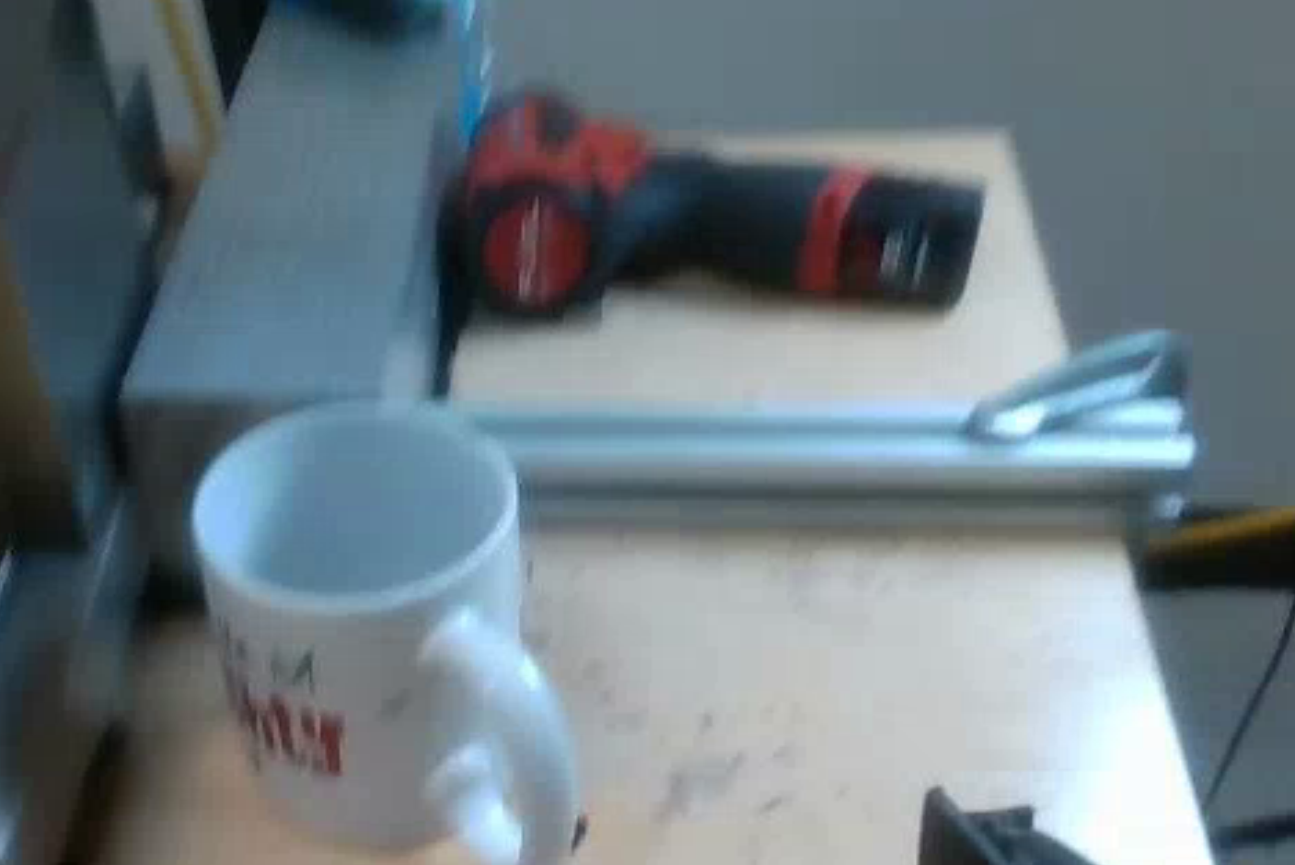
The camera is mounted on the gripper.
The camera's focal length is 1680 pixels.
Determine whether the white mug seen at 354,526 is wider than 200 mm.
Nope

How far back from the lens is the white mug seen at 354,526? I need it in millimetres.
It's 460 mm away.

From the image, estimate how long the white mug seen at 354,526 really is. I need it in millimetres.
My estimate is 116 mm.

